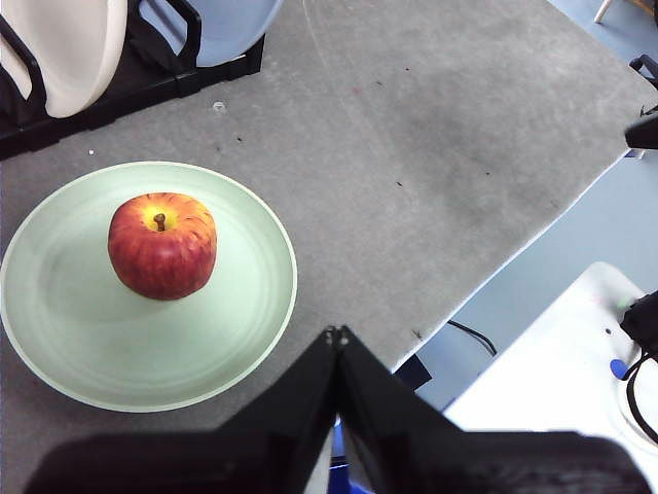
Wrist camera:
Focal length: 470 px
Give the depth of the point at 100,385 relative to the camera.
11.8 in
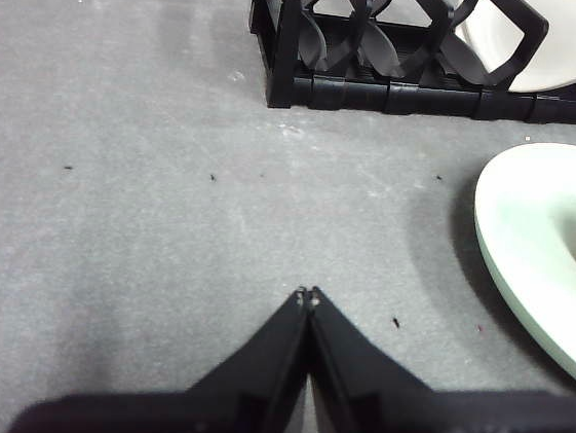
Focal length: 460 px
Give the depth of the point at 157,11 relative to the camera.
14.6 in
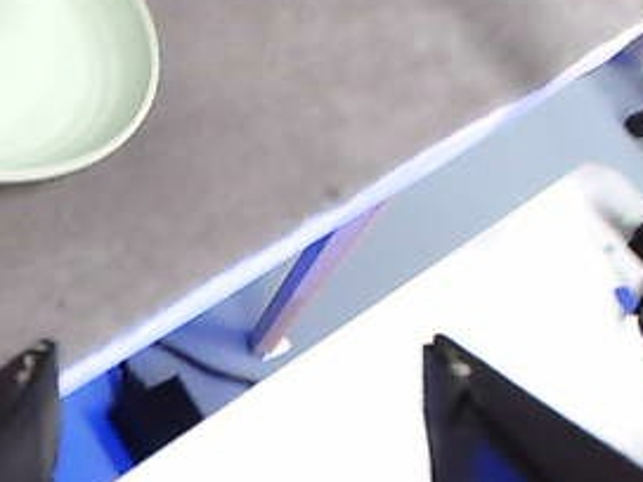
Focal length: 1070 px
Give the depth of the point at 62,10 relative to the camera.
19.8 in
